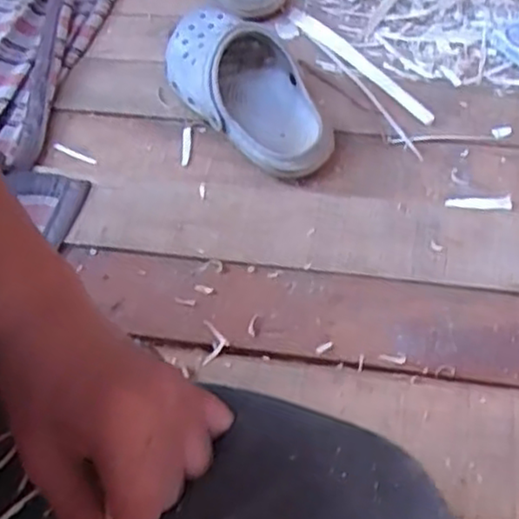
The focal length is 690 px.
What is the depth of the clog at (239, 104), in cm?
74.1
